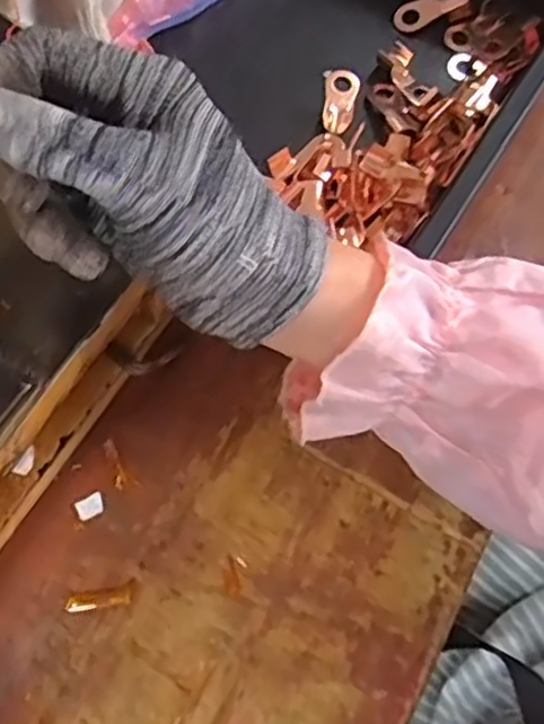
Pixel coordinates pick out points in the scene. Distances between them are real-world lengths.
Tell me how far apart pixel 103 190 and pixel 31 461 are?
161mm

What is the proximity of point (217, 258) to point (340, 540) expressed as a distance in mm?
167

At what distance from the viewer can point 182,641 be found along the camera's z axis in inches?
13.53

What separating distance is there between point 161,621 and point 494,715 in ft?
0.837

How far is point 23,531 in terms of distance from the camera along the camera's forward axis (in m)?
0.349

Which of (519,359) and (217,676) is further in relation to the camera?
(217,676)

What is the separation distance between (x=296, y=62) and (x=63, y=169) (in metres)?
0.236

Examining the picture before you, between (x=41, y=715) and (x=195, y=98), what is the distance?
0.254m

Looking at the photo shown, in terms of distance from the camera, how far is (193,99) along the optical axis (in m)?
0.242

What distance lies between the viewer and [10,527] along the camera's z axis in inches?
13.38

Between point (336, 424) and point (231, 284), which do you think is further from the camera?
point (336, 424)

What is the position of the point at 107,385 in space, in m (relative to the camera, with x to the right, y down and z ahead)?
(-0.075, 0.010, 0.355)

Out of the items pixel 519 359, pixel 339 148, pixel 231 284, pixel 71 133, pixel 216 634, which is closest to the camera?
pixel 71 133

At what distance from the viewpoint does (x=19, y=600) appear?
1.133ft

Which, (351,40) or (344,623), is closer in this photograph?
(344,623)

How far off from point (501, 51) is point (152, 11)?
19.7 centimetres

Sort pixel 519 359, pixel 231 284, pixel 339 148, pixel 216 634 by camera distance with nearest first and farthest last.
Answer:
pixel 231 284
pixel 519 359
pixel 216 634
pixel 339 148

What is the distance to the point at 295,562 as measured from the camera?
354mm

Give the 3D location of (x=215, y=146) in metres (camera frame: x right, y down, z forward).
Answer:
(-0.018, -0.069, 0.239)

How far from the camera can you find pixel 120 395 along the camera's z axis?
14.58 inches

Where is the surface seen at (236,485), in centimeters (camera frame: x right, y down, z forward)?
(-1.7, 5.5, 36.1)

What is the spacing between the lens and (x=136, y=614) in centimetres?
34.5

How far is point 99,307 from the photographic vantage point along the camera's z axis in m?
0.289
